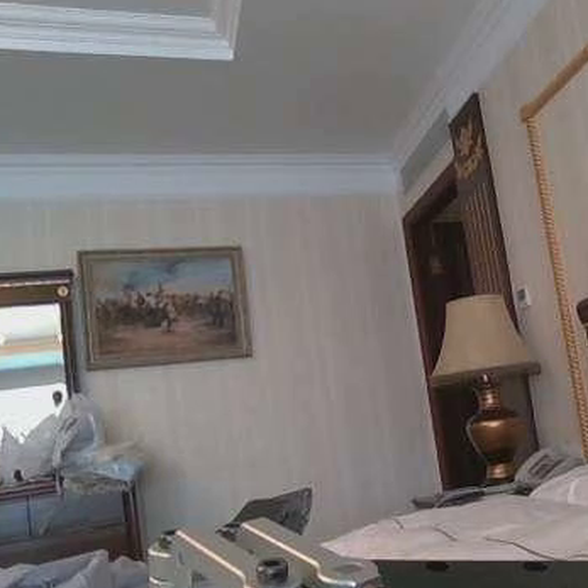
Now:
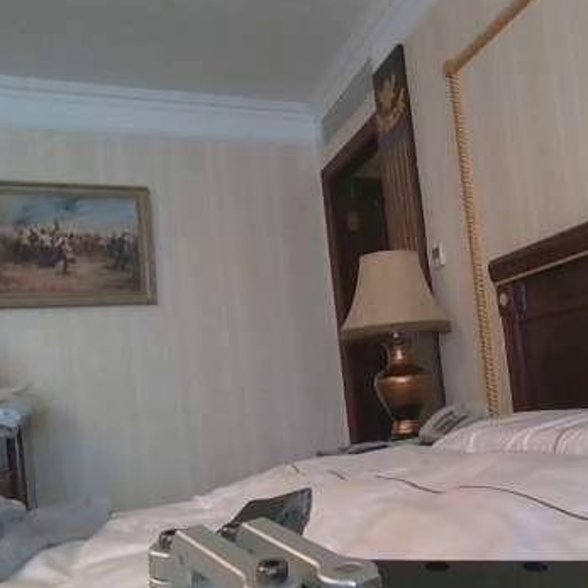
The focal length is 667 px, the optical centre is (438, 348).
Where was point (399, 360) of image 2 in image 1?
[490, 404]
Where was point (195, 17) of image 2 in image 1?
[281, 86]
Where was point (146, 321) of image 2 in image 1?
[243, 374]
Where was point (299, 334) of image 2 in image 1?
[387, 379]
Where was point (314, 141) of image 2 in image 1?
[394, 189]
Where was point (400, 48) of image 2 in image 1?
[476, 96]
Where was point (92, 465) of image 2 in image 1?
[198, 514]
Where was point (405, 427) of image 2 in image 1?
[500, 472]
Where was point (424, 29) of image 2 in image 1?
[498, 77]
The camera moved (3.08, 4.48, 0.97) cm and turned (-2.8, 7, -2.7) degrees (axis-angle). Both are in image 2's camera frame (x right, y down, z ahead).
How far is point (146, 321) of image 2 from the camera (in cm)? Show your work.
Match in image 1: (243, 374)
Lens distortion: small
With the camera's turn undone = (243, 374) rotated by (2.8, -7, 2.7) degrees = (151, 330)
Disparity in y = 330 - 321 = 9 px, too small to triangulate
Depth by eye ≈ 337.5 cm
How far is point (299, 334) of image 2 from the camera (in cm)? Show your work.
Match in image 1: (387, 379)
Lens distortion: small
With the camera's turn undone = (387, 379) rotated by (2.8, -7, 2.7) degrees = (303, 342)
Disparity in y = 342 - 334 = 8 px, too small to triangulate
Depth by eye ≈ 373.4 cm
